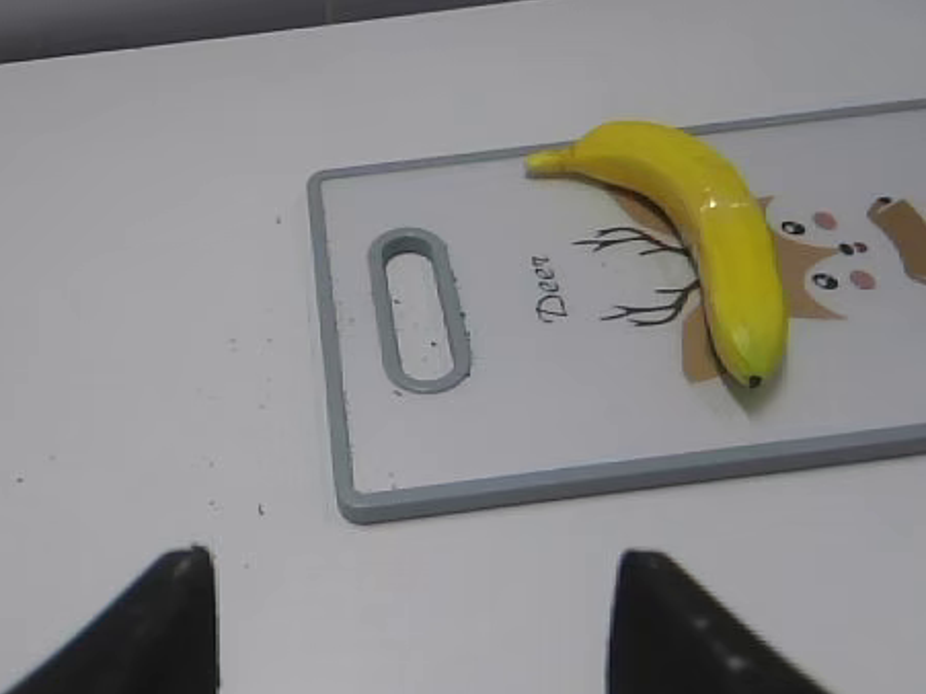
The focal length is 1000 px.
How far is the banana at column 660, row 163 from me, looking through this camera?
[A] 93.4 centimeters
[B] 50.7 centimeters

B

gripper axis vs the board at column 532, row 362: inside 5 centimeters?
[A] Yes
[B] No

B

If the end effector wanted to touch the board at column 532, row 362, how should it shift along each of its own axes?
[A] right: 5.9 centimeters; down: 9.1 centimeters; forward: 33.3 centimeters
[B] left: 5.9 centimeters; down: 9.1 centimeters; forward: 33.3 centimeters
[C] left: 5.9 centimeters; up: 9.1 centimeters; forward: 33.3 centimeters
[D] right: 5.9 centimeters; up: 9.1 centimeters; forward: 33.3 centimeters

A

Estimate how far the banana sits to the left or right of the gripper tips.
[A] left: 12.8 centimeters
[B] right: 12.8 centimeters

B

